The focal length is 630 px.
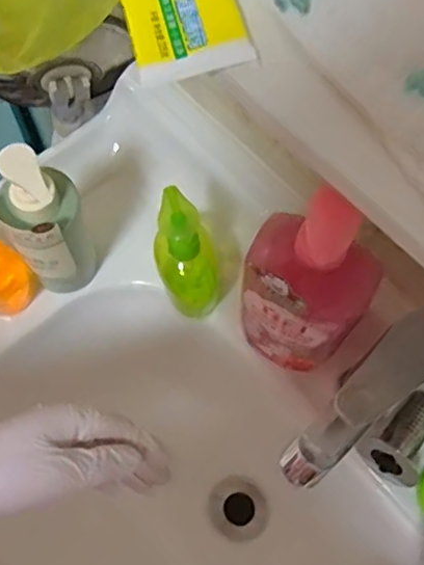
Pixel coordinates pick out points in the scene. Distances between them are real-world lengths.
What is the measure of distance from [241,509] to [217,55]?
1.819 feet

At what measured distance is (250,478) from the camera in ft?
2.353

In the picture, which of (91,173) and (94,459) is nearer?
(94,459)

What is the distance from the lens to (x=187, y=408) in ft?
2.337

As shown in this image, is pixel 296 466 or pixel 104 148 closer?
pixel 296 466

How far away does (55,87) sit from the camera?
2.094ft

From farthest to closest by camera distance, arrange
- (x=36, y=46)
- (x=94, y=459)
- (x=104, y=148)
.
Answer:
(x=104, y=148) → (x=36, y=46) → (x=94, y=459)

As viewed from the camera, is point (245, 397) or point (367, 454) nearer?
point (367, 454)

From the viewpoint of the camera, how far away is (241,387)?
2.321 ft

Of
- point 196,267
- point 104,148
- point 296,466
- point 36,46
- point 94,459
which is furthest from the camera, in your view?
point 104,148

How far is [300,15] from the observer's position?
1.023 ft

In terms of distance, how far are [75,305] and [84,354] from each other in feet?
0.186

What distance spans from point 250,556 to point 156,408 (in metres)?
0.186

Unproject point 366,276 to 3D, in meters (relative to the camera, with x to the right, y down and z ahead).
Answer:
(0.112, -0.004, 0.467)

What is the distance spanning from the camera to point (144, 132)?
696mm

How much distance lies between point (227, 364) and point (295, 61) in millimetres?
433

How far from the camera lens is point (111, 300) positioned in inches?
26.27

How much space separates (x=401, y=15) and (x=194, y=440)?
537mm

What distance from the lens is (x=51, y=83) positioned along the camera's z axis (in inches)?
24.98

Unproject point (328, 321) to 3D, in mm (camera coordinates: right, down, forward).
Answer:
(88, 29, 484)

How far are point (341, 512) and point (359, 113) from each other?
0.494 meters

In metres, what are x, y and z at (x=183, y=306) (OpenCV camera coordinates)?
(-0.030, 0.025, 0.644)

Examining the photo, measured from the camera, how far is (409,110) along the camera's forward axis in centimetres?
28.9
